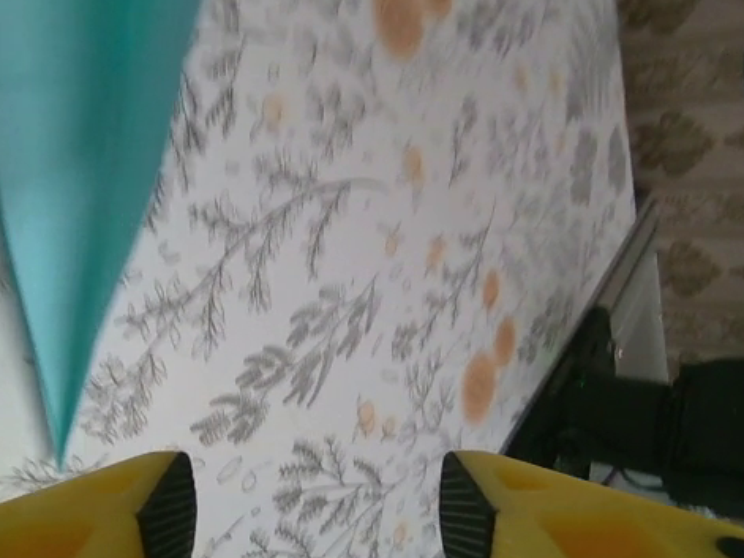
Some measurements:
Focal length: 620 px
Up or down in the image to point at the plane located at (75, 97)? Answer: up
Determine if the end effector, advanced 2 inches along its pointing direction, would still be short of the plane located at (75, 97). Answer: yes
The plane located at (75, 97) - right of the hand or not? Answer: no
